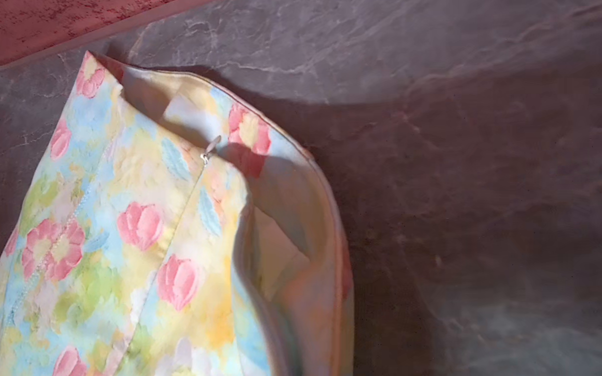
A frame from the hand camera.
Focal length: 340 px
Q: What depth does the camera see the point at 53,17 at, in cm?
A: 36.1 cm
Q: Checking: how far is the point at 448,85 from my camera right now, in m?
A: 0.152 m
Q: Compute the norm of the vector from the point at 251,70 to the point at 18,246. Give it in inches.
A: 10.7 in
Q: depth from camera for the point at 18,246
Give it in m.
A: 0.303 m
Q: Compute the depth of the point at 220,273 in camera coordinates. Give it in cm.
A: 18.4 cm
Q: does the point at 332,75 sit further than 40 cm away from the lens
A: No
